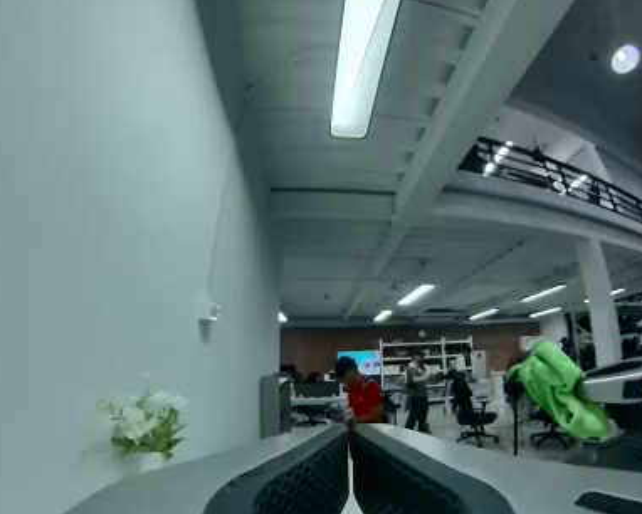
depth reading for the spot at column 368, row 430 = 0.09 meters.
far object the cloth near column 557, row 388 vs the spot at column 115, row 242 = The spot at column 115, row 242.
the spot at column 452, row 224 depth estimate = 2.34 meters.
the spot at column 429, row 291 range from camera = 3.99 meters.
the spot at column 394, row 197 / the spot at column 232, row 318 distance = 1.83 meters.
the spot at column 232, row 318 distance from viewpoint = 1.27 meters.
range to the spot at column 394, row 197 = 2.38 meters.
